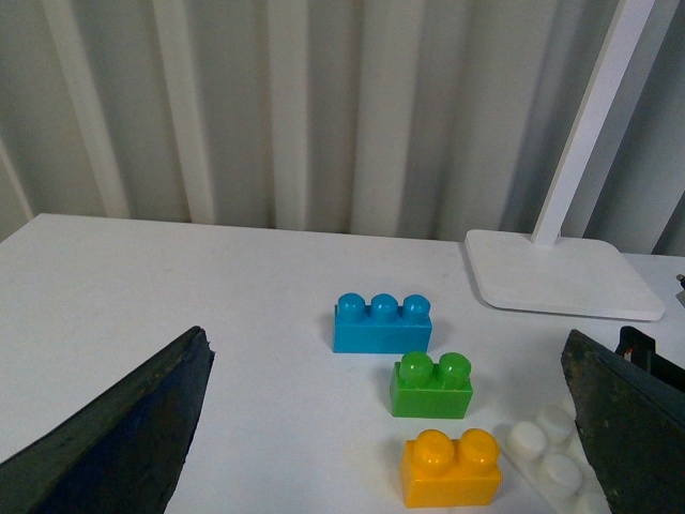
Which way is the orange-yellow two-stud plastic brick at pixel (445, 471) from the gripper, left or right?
right
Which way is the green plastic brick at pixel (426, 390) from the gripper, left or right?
right
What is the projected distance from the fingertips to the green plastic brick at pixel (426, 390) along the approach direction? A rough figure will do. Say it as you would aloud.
eighteen centimetres
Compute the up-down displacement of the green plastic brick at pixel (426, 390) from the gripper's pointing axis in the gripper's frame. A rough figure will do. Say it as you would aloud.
down twenty centimetres
